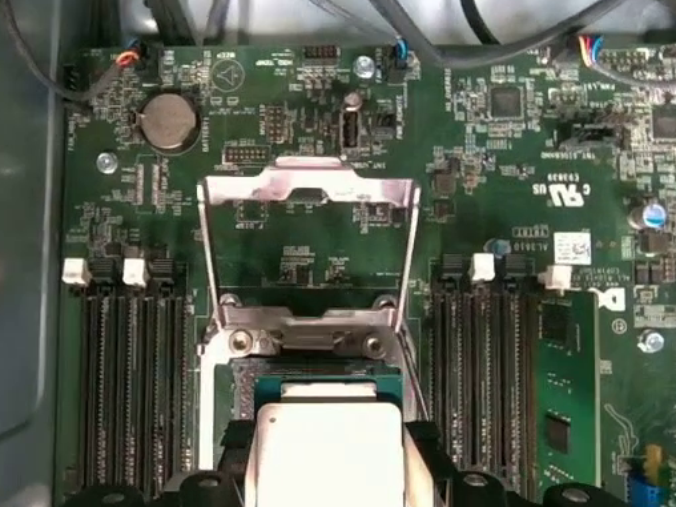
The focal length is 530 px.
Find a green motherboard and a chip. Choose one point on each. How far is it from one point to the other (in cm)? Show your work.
Green motherboard: pixel (566, 369), depth ≈ 16.3 cm
Chip: pixel (507, 103), depth ≈ 19.1 cm
Offset across the image ≈ 9.0 cm
Depth offset = 19.1 - 16.3 = 2.8 cm
Distance = √(offset across the image² + depth offset²) = √(9.0² + 2.8²) = 9.4 cm
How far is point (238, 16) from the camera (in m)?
0.21
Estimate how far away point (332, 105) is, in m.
0.19
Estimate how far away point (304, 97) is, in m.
0.19
